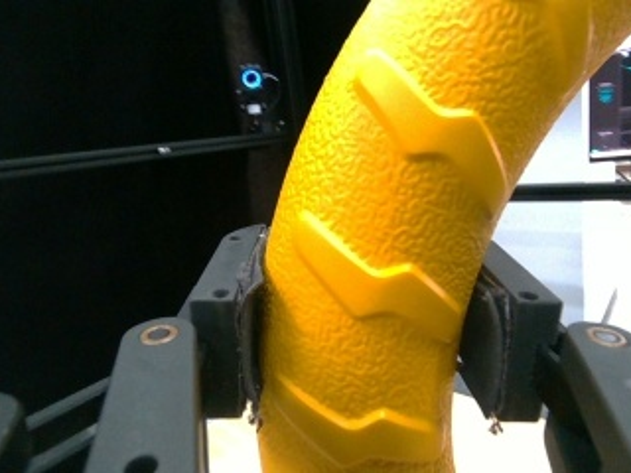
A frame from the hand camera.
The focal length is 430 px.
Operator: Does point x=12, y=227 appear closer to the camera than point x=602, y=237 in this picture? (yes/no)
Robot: yes
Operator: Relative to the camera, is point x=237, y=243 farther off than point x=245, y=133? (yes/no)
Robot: no
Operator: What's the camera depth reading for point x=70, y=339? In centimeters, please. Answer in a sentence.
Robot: Along the camera's viewing axis, point x=70, y=339 is 115.7 centimetres out.
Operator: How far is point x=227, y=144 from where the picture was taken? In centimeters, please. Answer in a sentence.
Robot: Relative to the camera, point x=227, y=144 sits at a depth of 136.3 centimetres.
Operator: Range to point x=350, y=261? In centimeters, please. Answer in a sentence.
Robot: Measured from the camera, point x=350, y=261 is 6.8 centimetres away.
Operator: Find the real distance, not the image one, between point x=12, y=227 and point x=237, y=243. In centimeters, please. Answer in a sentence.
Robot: The vector from point x=12, y=227 to point x=237, y=243 has a length of 117.7 centimetres.
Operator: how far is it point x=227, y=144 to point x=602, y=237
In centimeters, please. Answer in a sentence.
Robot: In the real scene, point x=227, y=144 and point x=602, y=237 are separated by 142.4 centimetres, point to point.
